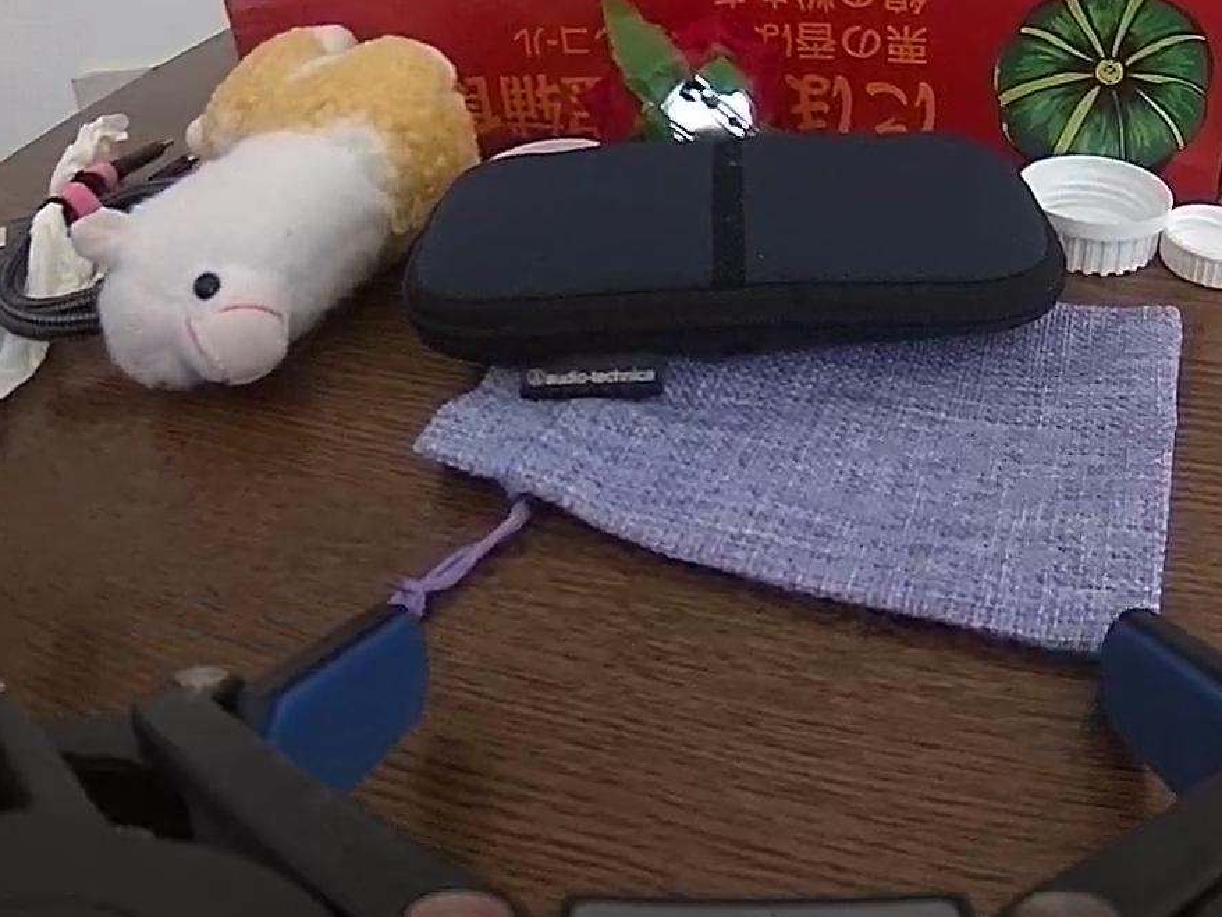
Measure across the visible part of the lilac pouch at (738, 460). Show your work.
Real size ≈ 14.6 cm
Edges: (415, 442), (1173, 485)
Size in the image = √((1173 − 415)² + (485 − 442)²) = 759 px
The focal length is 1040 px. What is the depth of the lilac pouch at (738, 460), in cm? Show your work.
Depth = focal length × real size / size in the image = 1040 × 14.6 / 759 = 20.0 cm
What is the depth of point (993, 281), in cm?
20.1
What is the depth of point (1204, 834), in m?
0.06
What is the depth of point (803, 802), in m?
0.14
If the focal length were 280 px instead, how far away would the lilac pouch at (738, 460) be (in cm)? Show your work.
Depth = focal length × real size / size in the image = 280 × 14.6 / 759 = 5.4 cm
